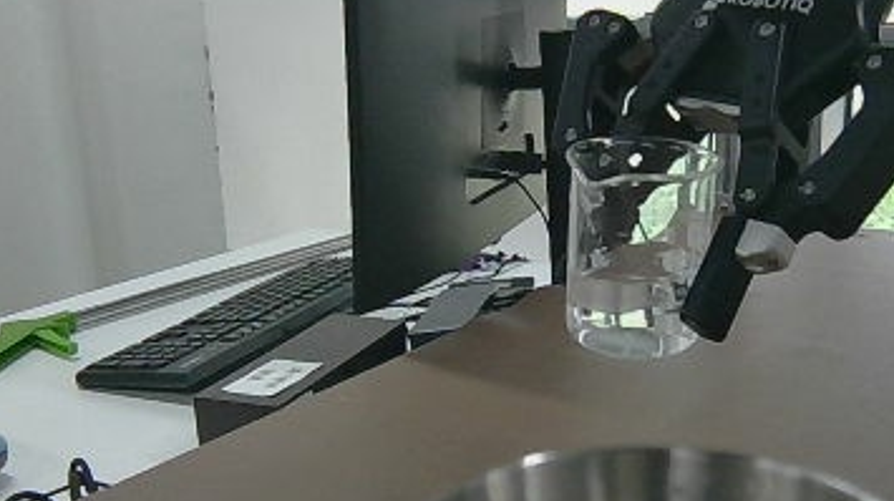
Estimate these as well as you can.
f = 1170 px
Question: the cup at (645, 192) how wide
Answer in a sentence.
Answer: The cup at (645, 192) measures 43 millimetres across.

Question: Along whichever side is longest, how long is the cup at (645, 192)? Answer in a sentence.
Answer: Measured end to end, the cup at (645, 192) is approximately 67 millimetres.

